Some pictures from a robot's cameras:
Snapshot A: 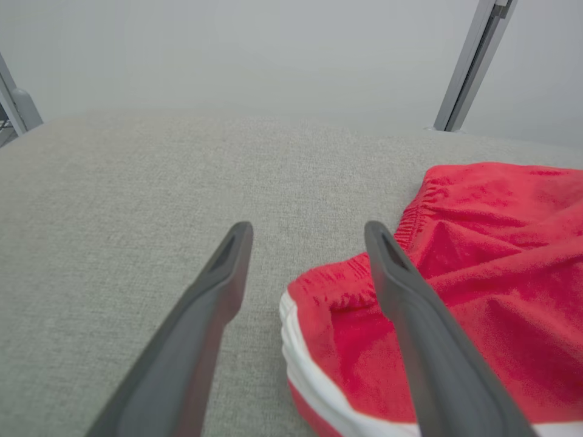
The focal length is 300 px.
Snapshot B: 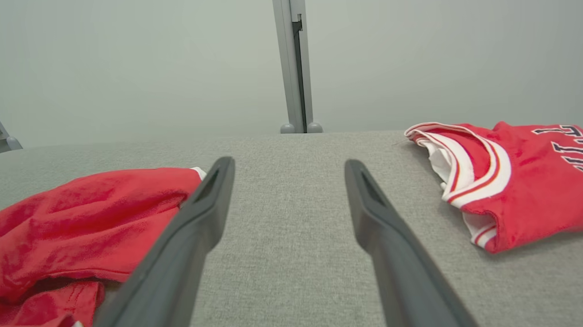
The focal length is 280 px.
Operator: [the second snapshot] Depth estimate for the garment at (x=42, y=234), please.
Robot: I'd estimate 202 mm.
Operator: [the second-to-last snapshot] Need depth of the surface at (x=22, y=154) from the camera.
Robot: The surface at (x=22, y=154) sits about 305 mm away.
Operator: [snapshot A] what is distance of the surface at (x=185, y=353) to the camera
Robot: I'd say 64 mm.
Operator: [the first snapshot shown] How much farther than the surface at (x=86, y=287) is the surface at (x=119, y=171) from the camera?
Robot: 90 mm behind.
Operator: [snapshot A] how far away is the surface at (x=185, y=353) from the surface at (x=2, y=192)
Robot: Estimated: 292 mm.
